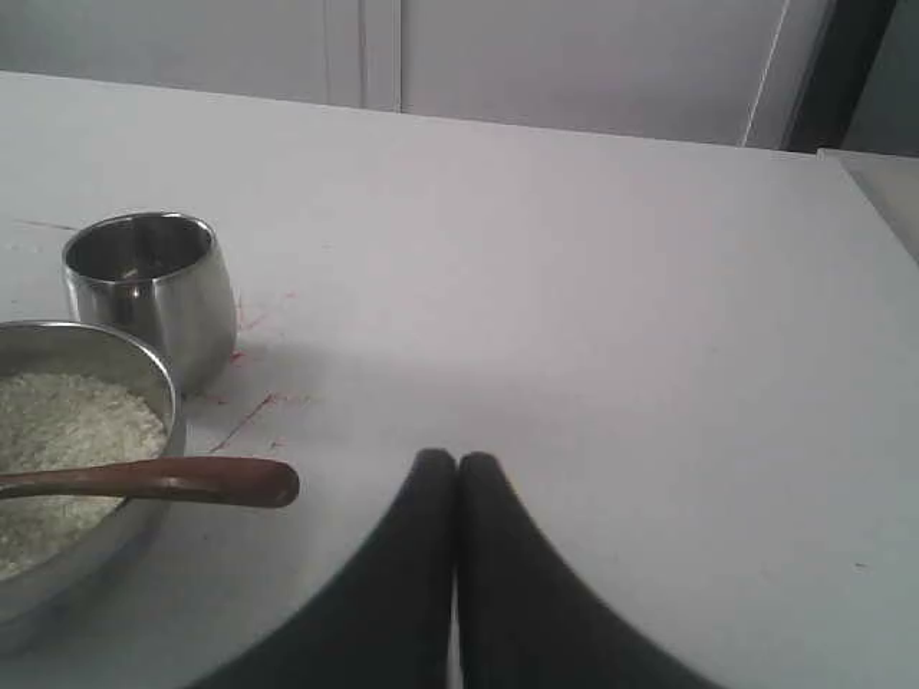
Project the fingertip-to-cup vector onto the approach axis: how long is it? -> 0.217m
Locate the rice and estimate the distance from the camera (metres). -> column 65, row 432, 0.297m
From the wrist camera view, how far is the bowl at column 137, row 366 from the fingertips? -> 0.227m
